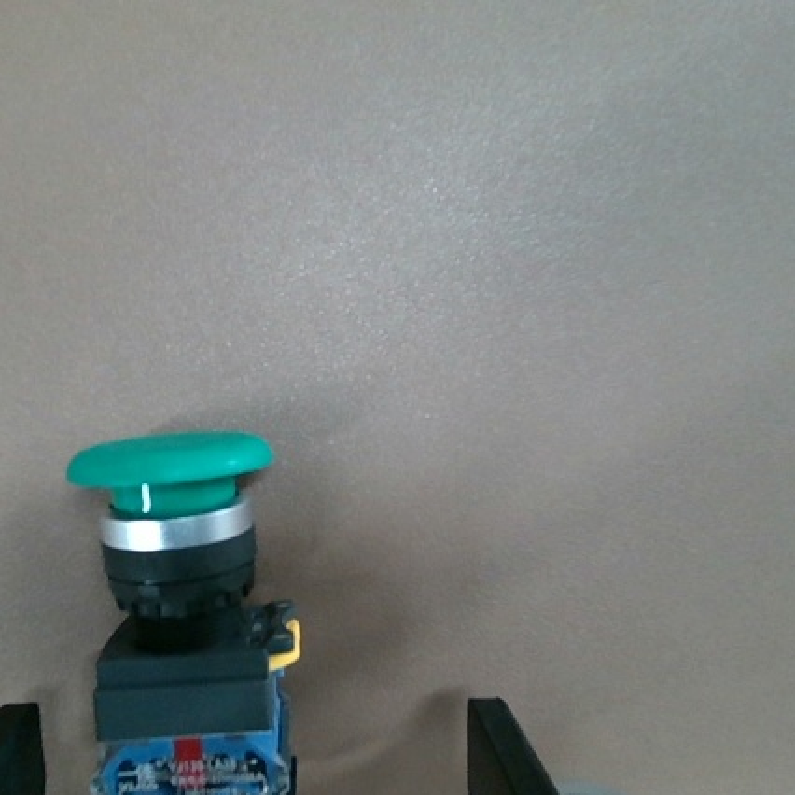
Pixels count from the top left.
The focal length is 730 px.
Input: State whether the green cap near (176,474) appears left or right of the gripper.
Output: left
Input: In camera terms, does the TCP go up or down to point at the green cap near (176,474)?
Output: up
